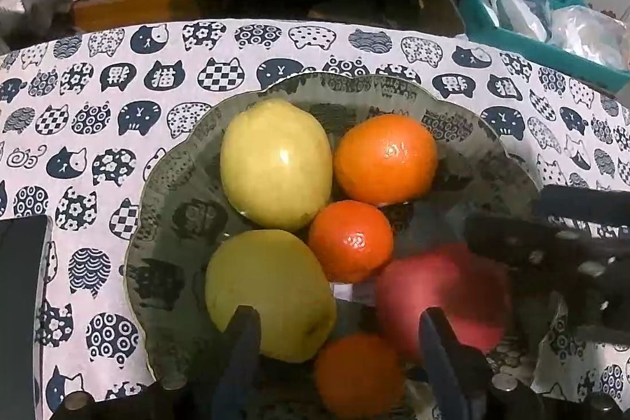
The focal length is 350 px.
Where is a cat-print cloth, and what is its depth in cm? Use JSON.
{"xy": [74, 121], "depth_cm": 23.6}
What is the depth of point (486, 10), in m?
0.391
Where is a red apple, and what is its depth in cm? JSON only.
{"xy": [458, 281], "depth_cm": 15.4}
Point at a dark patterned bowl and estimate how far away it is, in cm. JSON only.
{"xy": [471, 165], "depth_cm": 23.8}
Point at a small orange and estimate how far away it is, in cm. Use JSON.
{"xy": [385, 160], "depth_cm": 19.6}
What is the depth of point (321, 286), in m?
0.169
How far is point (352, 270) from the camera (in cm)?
19.1
